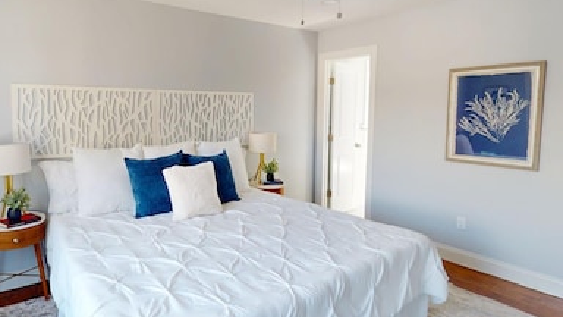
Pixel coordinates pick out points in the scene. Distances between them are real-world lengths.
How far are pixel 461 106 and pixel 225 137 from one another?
2270 mm

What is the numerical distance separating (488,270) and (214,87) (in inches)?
120

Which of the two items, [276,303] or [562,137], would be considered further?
[562,137]

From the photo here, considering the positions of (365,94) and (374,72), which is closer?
(374,72)

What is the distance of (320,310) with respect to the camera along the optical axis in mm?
1751

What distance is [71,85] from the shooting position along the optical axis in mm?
2753

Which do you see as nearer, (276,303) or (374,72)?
(276,303)

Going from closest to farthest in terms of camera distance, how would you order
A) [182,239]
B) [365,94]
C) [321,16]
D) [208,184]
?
[182,239], [208,184], [321,16], [365,94]

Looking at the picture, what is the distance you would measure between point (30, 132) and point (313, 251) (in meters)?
2.30

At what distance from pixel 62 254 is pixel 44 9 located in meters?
1.96

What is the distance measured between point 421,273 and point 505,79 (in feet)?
6.49

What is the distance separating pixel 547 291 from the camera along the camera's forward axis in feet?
11.3

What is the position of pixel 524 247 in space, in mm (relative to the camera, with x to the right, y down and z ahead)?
(1930, 713, 3536)

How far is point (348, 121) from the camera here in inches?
206

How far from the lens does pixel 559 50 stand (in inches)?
127

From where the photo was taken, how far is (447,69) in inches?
149

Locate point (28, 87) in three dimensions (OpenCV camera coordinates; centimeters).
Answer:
(-199, -56, 252)

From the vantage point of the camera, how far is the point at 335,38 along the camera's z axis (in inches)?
184

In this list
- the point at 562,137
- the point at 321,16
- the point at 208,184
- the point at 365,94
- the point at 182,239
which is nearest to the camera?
the point at 182,239

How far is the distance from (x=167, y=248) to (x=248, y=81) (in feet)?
8.60

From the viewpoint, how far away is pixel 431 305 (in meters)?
3.01

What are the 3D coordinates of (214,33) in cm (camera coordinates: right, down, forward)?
(-73, -134, 376)

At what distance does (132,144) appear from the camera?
3190 millimetres
